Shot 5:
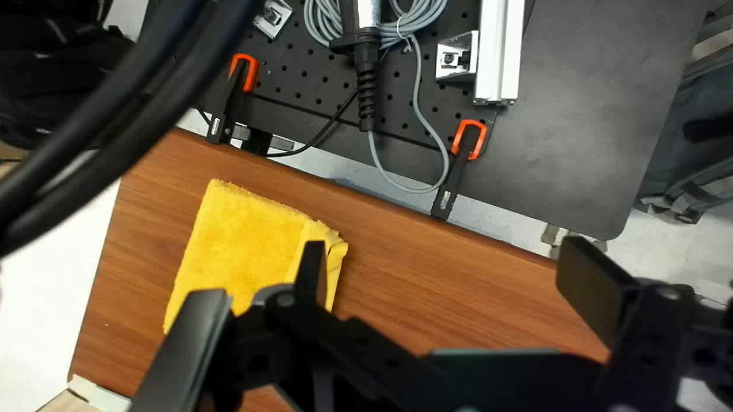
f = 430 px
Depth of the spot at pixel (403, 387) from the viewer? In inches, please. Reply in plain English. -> Seen from the camera, the spot at pixel (403, 387) lies at a depth of 3.0 inches.
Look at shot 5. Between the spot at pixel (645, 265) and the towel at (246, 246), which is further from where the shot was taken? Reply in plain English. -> For the towel at (246, 246) versus the spot at pixel (645, 265), the deeper object is the spot at pixel (645, 265).
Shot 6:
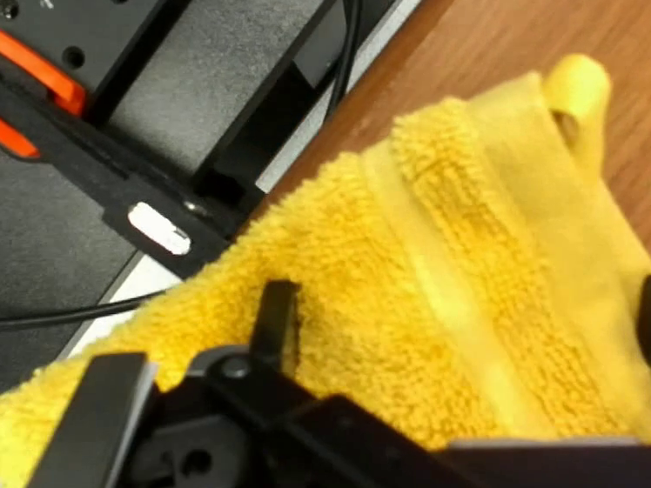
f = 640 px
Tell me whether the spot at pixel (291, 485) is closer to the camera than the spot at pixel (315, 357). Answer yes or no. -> Yes.
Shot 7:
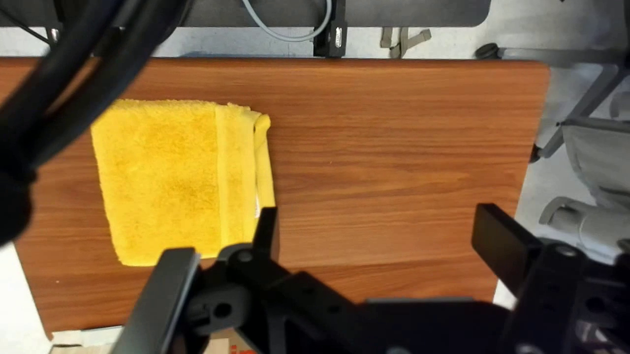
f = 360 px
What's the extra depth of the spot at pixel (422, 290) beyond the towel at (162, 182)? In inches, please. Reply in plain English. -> With the towel at (162, 182) set to zero depth, the spot at pixel (422, 290) sits at 5.5 inches.
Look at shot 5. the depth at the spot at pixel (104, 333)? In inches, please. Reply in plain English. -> The scene depth at the spot at pixel (104, 333) is 20.5 inches.
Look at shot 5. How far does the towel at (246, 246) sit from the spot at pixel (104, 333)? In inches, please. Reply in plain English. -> The distance of the spot at pixel (104, 333) from the towel at (246, 246) is about 9.5 inches.
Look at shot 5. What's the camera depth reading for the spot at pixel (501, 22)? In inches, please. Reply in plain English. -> Measured from the camera, the spot at pixel (501, 22) is 15.5 inches away.
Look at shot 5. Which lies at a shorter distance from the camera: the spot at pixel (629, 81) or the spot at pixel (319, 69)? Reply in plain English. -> Between the spot at pixel (629, 81) and the spot at pixel (319, 69), the lens is nearest to the spot at pixel (629, 81).
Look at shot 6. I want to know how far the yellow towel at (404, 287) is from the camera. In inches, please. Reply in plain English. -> The distance from the camera to the yellow towel at (404, 287) is 5.9 inches.
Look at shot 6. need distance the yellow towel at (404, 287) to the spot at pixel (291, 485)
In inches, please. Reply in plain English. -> As the crow flies, the yellow towel at (404, 287) to the spot at pixel (291, 485) is 2.5 inches.
